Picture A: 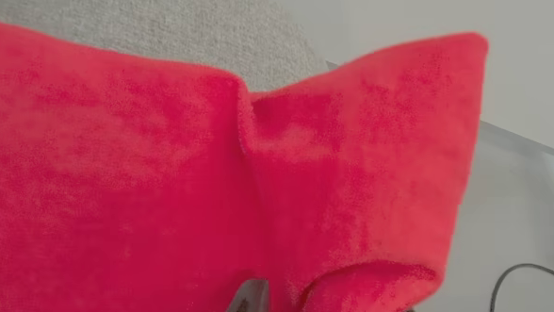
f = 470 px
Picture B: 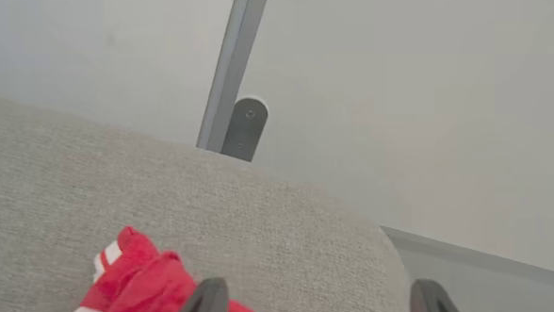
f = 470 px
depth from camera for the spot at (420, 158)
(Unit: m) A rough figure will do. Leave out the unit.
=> 0.64
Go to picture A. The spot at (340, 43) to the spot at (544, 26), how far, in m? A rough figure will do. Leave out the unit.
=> 0.28
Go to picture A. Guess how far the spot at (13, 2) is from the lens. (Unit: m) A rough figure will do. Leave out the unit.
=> 0.22
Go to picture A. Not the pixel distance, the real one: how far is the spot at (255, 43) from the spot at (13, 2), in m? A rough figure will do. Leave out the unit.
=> 0.12
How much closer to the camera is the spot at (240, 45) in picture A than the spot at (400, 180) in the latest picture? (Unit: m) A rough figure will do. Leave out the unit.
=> 0.39
